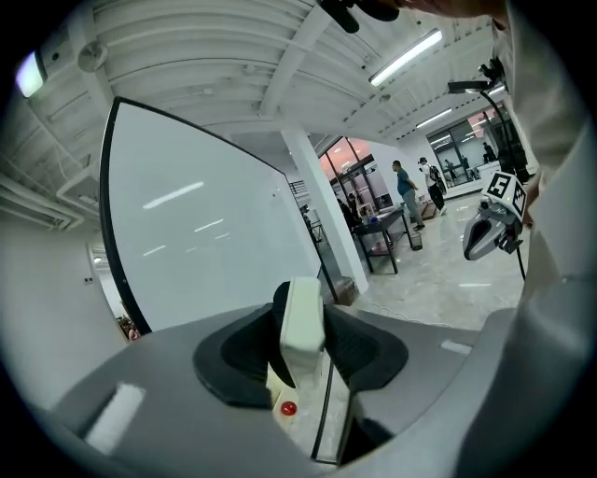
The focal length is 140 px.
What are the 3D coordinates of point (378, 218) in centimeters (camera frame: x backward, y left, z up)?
(-198.1, -124.6, 27.1)

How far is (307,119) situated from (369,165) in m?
5.14

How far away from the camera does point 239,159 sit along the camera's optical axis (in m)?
0.59

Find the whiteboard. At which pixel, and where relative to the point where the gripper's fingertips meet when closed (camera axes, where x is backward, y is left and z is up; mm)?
(205,232), offset (-205, 236, 62)

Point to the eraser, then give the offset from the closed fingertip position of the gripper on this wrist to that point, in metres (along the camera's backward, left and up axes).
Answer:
[303,323], offset (0.032, 0.004, 0.000)

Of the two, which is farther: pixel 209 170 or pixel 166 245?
pixel 209 170

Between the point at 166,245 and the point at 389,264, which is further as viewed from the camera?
the point at 389,264

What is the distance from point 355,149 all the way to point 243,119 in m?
6.16

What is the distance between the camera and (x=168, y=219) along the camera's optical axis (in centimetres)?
23.2

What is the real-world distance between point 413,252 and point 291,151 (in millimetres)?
2674

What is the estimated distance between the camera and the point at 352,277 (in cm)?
182.8

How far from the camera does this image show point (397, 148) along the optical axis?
14.197ft

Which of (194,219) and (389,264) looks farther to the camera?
(389,264)

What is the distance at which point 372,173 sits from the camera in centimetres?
575.0

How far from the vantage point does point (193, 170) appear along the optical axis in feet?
1.07

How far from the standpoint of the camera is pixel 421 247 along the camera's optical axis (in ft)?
6.90

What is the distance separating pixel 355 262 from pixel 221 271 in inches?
71.95

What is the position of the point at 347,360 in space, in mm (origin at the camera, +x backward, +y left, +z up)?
(-62, -29, -71)

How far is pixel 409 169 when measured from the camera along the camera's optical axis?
14.045 feet
